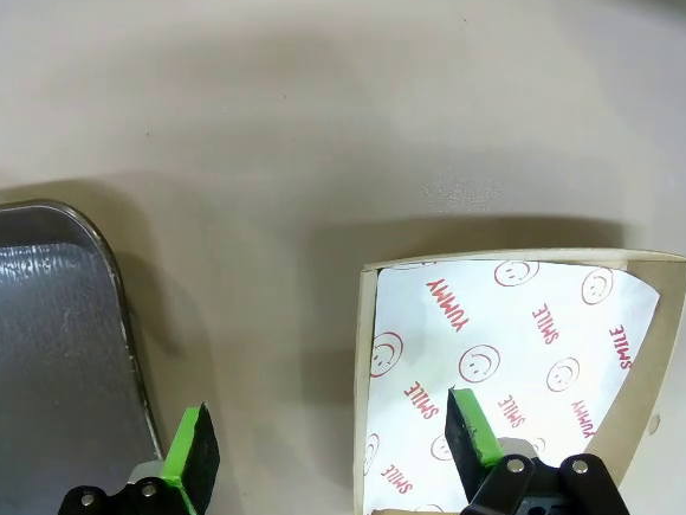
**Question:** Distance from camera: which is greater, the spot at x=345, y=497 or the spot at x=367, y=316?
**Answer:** spot at x=345, y=497

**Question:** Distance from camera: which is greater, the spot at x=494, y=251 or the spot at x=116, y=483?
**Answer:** spot at x=116, y=483

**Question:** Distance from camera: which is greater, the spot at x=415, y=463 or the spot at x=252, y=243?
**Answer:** spot at x=415, y=463

